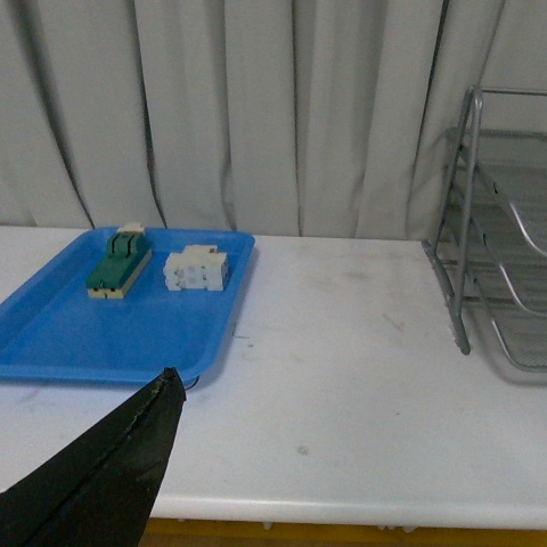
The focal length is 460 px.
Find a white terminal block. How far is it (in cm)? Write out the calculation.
Pixel: (196, 268)
Edges: (164, 268), (227, 268)
Span in the image = 227 - 164 = 63 px
Actual span ≈ 8.1 cm
Depth = focal length × actual span / span in the image = 460 × 8.1 / 63 = 59.1 cm
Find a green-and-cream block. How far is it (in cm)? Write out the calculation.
Pixel: (117, 259)
Edges: (103, 255), (139, 274)
Span in the image = √((139 - 103)² + (274 - 255)²) = 41 px
Actual span ≈ 5.4 cm
Depth = focal length × actual span / span in the image = 460 × 5.4 / 41 = 60.6 cm
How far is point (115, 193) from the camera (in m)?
0.713
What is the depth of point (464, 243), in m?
0.532
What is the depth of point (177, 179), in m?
0.697
